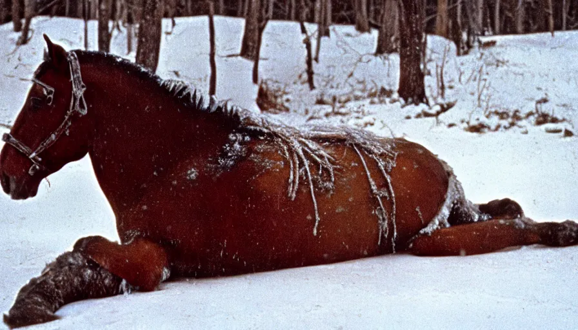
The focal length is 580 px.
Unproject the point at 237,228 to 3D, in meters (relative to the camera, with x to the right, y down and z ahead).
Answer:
(-0.33, 0.40, 3.68)

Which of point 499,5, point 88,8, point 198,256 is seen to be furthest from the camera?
point 499,5

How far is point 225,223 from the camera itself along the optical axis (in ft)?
12.0

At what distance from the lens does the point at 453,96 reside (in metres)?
13.6

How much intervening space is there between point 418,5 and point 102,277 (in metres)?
11.1

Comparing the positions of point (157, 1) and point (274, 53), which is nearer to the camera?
point (157, 1)

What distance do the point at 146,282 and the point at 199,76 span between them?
589 inches

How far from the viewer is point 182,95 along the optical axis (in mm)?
4000

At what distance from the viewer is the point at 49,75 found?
3691mm

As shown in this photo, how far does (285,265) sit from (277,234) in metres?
0.24

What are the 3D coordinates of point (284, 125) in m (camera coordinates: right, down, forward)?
(-0.04, -0.29, 4.32)

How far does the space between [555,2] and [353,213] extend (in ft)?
115

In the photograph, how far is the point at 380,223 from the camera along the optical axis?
4.15 m

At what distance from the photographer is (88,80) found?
3.76m

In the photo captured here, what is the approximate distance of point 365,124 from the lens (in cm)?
1152

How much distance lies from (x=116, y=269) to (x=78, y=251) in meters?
0.23

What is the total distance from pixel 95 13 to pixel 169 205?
27.0 meters

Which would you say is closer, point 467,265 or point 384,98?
point 467,265

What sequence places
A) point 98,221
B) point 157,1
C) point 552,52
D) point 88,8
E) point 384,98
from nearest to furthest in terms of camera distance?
point 98,221, point 157,1, point 384,98, point 552,52, point 88,8

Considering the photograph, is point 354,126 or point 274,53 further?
point 274,53

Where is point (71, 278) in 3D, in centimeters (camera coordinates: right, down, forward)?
(-114, 59, 304)

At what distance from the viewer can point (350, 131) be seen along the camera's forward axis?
4562mm

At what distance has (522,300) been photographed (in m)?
2.90
